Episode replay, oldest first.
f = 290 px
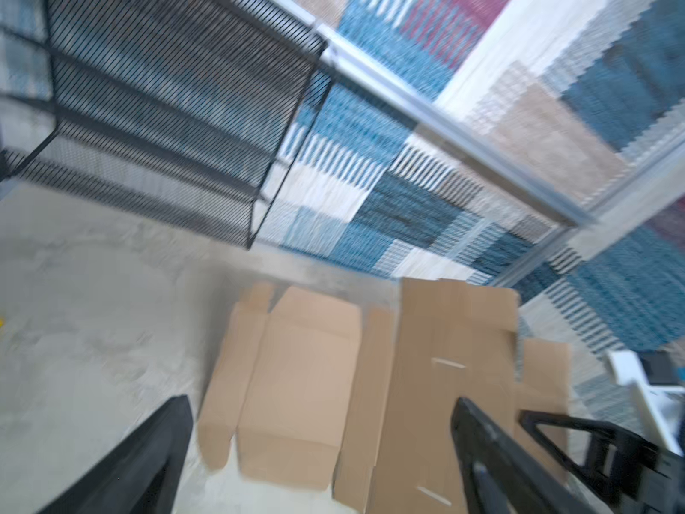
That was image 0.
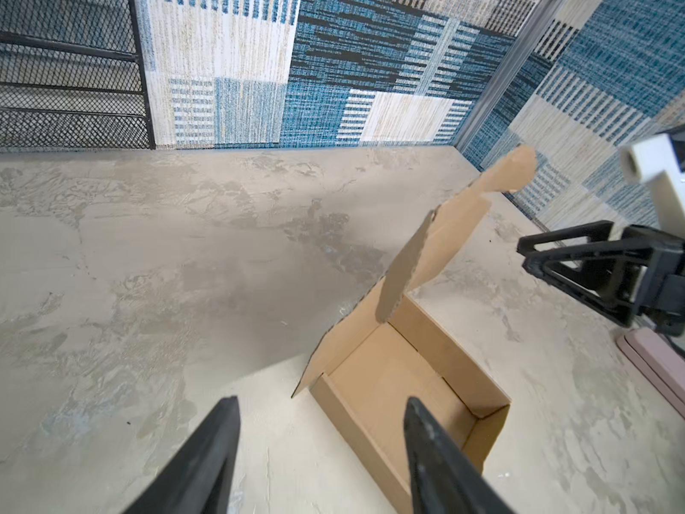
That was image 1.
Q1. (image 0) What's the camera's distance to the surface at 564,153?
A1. 636 mm

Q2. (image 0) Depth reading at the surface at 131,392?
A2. 337 mm

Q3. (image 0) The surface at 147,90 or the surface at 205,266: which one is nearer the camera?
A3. The surface at 147,90

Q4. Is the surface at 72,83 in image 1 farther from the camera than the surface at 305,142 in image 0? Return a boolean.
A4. False

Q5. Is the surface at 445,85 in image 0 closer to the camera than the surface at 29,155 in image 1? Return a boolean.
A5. False

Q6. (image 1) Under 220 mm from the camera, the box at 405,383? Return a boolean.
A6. False

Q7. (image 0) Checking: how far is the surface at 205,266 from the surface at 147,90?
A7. 272 mm

